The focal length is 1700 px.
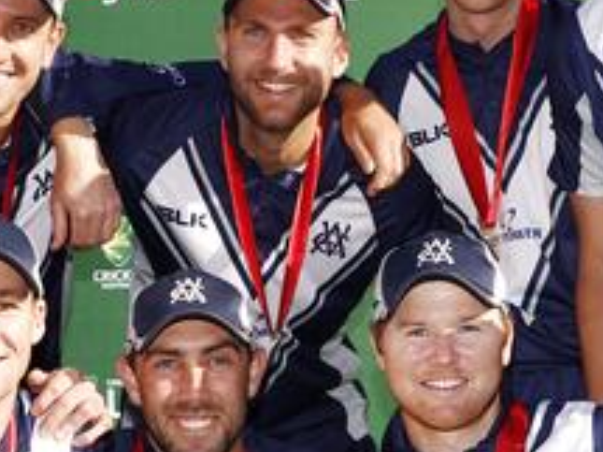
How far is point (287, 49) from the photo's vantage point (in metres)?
4.97

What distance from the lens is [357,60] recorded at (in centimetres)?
757

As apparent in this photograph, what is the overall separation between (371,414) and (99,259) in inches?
52.4

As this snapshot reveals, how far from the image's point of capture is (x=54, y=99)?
5.24 metres

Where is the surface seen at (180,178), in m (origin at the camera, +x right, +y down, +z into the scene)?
(-0.36, -0.14, 5.15)

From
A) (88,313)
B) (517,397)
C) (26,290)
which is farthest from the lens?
(88,313)

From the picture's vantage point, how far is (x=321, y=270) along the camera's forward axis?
16.8 ft

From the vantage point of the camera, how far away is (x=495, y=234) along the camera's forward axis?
5137 millimetres

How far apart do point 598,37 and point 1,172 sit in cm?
181

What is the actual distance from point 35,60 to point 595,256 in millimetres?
1739

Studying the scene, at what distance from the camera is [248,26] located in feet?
16.4

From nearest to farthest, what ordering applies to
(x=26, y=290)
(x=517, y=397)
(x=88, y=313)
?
(x=26, y=290) < (x=517, y=397) < (x=88, y=313)

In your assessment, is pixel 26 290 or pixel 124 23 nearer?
pixel 26 290

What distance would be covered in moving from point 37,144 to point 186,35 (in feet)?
7.76

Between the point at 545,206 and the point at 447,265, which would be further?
the point at 545,206

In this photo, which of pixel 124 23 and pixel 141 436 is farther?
pixel 124 23

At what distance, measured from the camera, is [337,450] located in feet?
16.7

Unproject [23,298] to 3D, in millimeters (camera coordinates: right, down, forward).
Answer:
(-682, 179, 4169)

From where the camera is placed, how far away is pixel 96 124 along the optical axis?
5.28 metres

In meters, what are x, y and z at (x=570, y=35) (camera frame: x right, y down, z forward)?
(0.78, -0.55, 4.93)

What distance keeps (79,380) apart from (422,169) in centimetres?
137

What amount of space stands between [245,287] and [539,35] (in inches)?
45.9

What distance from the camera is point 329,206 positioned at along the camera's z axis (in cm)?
510
